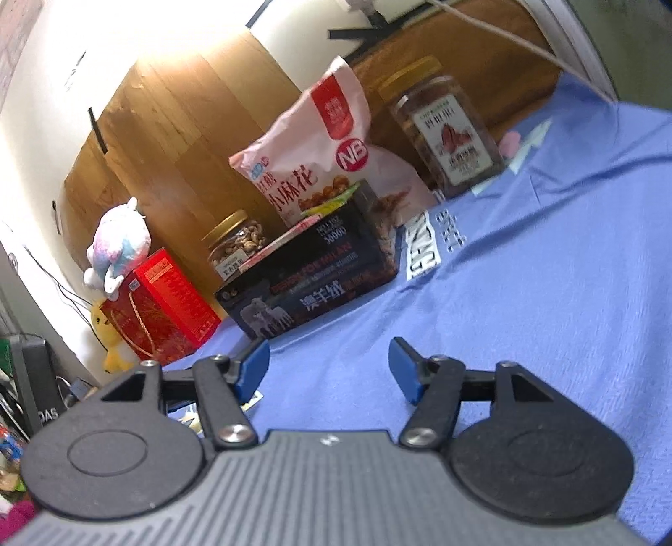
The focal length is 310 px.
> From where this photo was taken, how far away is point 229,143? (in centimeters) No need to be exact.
48 cm
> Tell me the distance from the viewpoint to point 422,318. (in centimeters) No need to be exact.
20 cm
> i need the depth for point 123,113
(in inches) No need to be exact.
19 in
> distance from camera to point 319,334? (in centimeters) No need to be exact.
28 cm
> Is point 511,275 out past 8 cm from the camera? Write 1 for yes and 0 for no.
1
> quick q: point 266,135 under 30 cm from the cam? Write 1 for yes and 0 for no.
0
